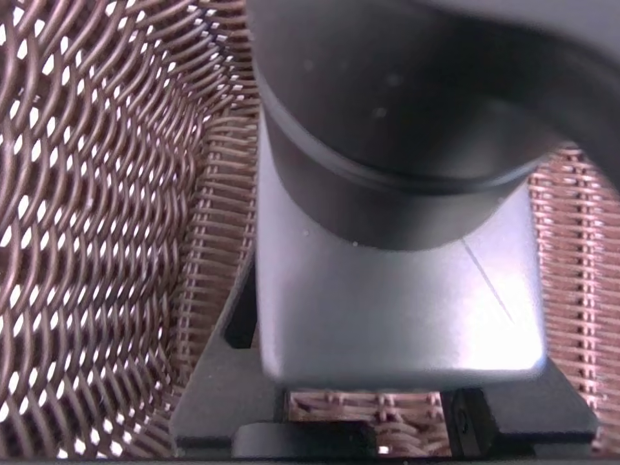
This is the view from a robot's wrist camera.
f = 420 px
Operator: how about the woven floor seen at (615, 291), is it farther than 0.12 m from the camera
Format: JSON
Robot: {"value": true}
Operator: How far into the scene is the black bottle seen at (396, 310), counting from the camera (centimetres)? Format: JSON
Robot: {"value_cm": 6.8}
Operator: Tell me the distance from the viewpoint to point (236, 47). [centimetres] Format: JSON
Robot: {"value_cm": 16.3}
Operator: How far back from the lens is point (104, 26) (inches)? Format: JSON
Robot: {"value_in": 5.0}
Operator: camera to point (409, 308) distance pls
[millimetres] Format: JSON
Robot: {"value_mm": 68}
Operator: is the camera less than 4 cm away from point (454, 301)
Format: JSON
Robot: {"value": false}
